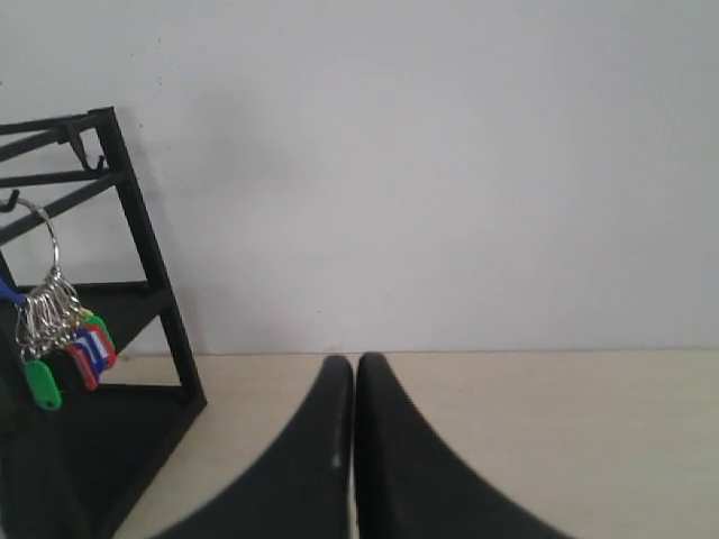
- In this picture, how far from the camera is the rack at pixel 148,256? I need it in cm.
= 63.3
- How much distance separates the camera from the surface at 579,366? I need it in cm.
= 68.9
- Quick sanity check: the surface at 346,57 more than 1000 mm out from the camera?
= No.
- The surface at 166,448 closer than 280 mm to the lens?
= No.
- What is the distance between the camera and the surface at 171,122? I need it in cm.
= 69.2
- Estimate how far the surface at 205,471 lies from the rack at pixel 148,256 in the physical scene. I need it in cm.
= 24.8
